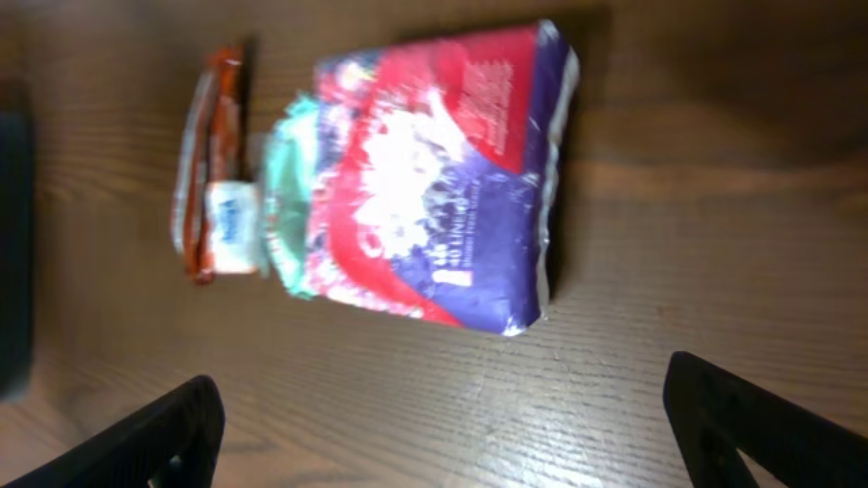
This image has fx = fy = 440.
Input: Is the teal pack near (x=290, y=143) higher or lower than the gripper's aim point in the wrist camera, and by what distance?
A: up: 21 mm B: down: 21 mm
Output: A
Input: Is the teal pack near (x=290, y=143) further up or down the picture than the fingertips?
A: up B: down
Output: A
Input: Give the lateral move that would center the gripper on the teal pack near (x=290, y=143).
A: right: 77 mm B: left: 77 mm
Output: B
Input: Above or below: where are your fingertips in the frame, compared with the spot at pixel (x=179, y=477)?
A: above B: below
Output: A
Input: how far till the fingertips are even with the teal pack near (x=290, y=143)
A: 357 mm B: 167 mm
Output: B
